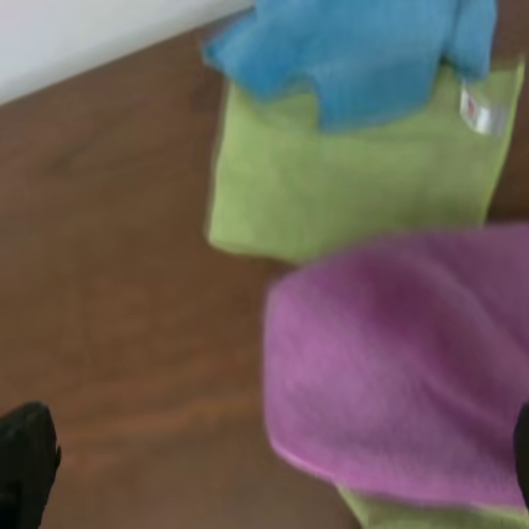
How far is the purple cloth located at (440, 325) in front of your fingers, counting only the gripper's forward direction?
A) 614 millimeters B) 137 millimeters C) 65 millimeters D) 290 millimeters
B
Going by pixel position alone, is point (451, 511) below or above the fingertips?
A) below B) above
A
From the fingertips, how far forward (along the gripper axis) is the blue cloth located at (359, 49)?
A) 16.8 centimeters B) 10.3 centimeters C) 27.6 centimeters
C
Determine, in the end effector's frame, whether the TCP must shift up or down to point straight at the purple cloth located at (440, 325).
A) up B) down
B
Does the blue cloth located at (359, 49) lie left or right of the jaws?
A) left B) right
B
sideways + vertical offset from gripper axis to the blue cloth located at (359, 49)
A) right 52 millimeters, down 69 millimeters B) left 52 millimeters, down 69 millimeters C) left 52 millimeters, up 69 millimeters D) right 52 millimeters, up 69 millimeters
D
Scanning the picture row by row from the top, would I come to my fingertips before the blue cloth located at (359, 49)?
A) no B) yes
A
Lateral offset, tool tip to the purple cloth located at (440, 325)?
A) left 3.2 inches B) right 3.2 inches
B
